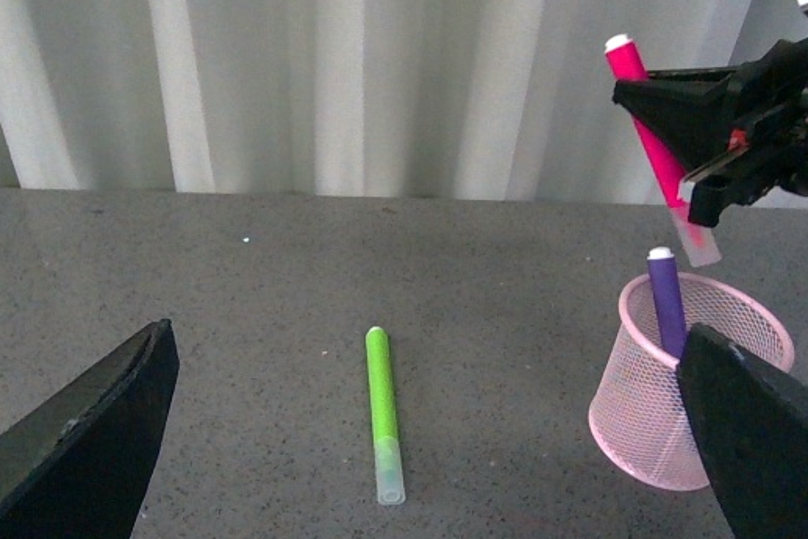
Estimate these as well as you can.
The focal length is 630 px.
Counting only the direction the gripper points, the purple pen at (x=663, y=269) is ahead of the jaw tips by 22.4 cm.
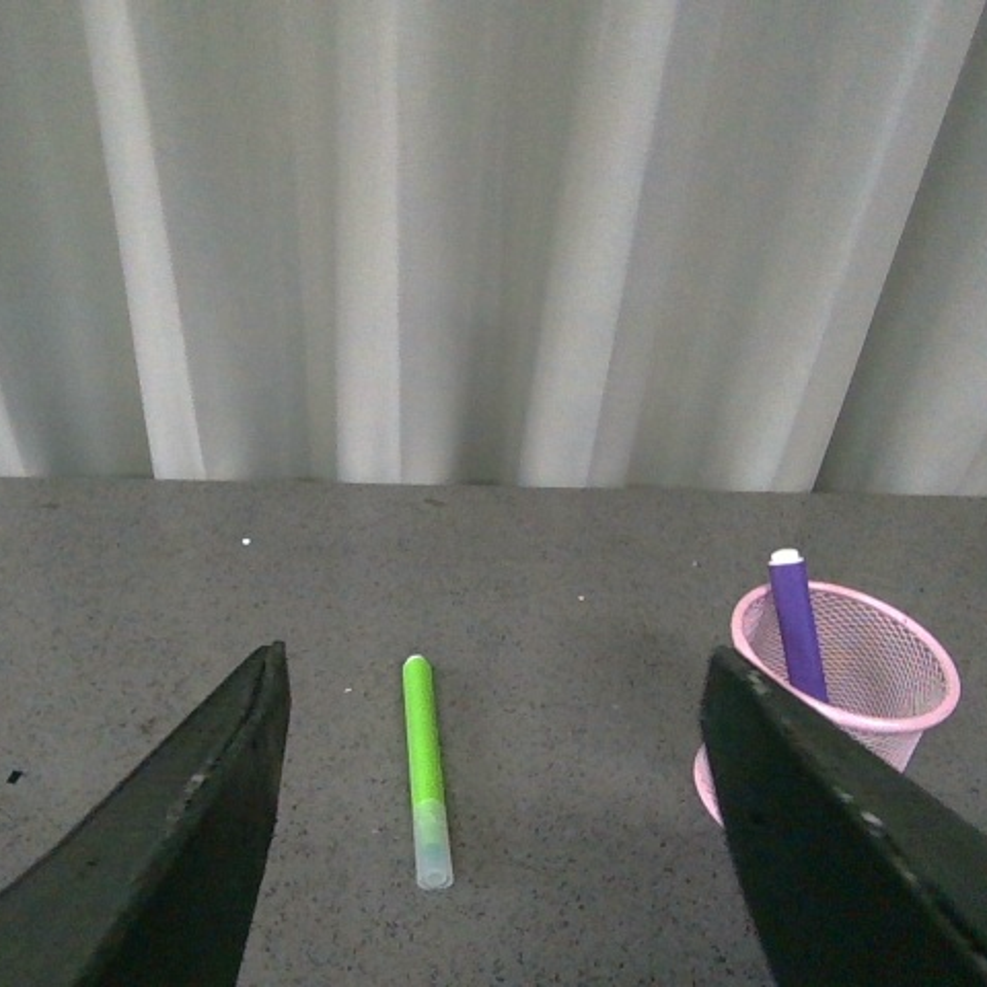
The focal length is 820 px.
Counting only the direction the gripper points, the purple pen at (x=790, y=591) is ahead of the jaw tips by 22.4 cm.
